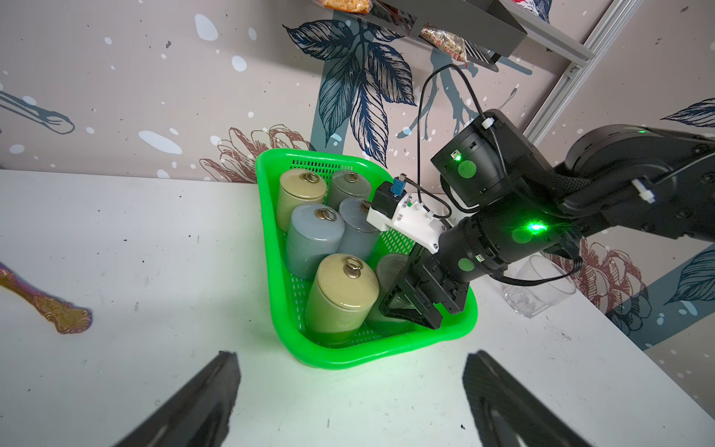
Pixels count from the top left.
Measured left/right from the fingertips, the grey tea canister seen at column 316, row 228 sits 2.0 in to the left.
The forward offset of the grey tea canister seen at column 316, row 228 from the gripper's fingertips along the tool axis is 9.6 in.
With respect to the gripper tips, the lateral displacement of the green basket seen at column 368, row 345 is 0.6 in to the right.
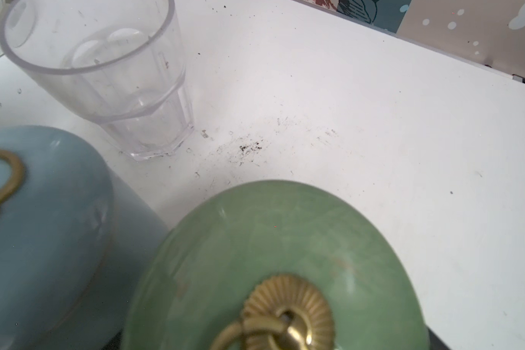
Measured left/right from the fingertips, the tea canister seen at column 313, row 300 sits 0.4 in to the right.
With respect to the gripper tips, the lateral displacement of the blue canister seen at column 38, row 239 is 2.8 in to the left.
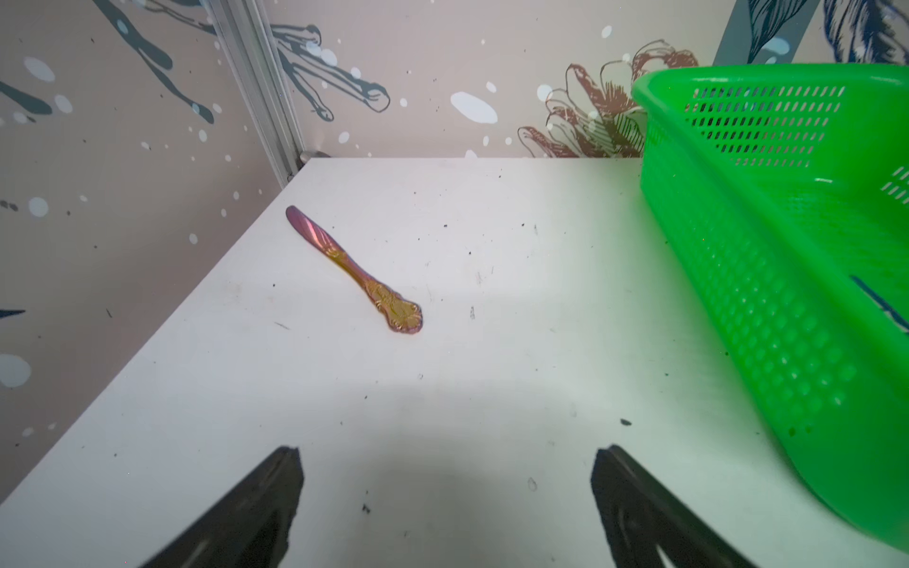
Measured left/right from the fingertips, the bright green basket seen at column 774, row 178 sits 13.4 in to the right.
